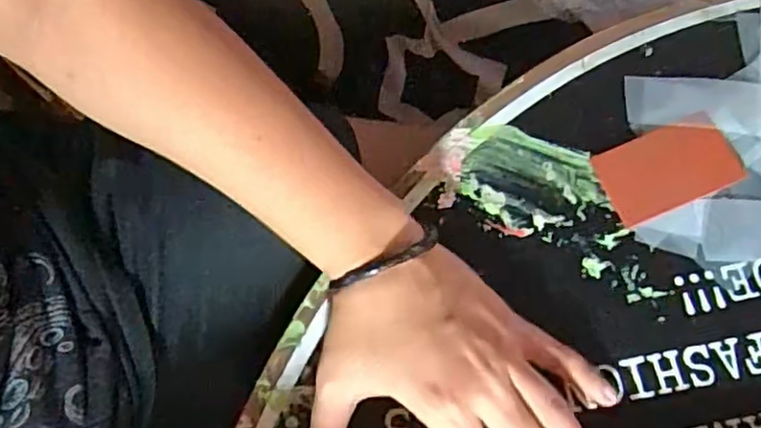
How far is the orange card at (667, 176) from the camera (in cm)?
41.5
